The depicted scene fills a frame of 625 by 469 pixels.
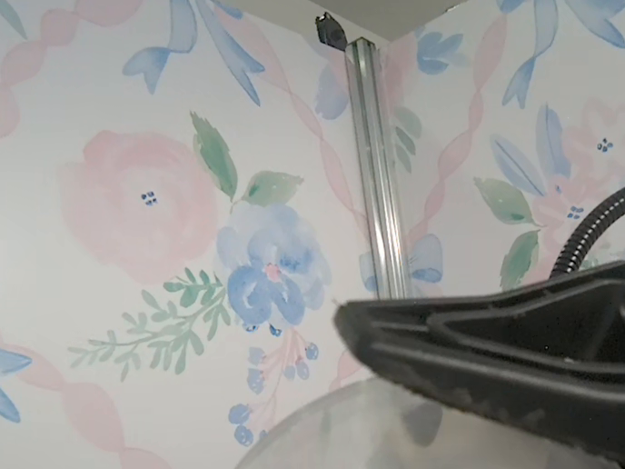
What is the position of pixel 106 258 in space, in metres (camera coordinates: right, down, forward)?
(-0.173, 0.025, 0.606)

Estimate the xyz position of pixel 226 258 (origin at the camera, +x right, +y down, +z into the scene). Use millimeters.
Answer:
(-82, 28, 688)

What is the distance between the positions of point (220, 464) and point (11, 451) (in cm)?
18.0

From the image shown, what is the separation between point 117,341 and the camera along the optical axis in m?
0.592

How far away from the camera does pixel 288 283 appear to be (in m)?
0.735

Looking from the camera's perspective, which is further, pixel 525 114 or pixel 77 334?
pixel 525 114

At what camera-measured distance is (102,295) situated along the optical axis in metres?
0.594

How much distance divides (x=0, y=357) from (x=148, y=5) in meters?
0.354

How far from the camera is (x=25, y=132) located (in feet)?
1.946

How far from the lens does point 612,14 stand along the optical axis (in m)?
0.634

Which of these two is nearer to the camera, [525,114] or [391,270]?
[525,114]

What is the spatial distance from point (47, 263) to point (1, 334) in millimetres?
66

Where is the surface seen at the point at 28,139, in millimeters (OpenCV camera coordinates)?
(-222, -67, 593)

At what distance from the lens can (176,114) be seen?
27.28 inches

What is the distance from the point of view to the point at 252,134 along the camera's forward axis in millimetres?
756

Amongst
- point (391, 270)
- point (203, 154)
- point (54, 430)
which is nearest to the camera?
point (54, 430)

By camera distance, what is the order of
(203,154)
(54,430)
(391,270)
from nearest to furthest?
(54,430) < (203,154) < (391,270)

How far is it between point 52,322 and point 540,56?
1.819 feet

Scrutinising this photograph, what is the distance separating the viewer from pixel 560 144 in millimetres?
670

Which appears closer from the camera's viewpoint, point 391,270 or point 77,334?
point 77,334

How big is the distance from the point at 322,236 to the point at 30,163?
316 millimetres

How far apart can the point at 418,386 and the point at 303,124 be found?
74.9 cm

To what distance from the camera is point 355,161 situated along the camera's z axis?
0.860 metres
